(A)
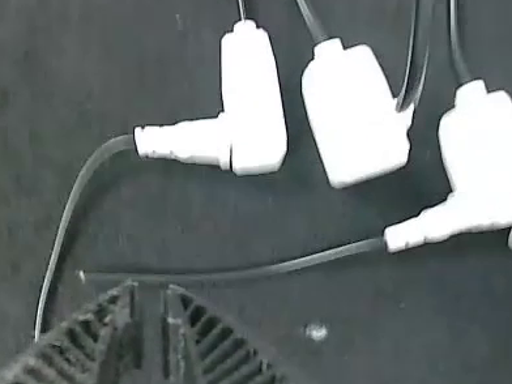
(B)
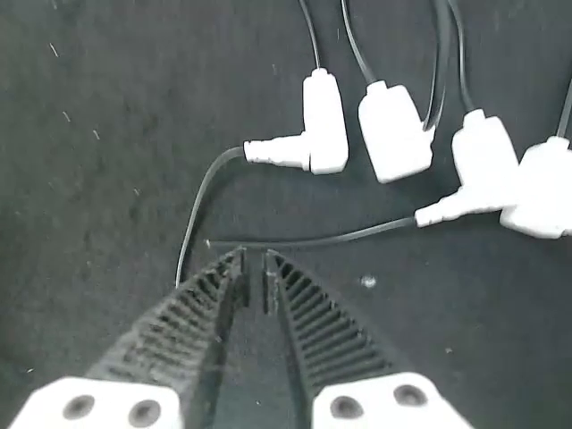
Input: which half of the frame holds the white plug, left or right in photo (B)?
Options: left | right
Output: right
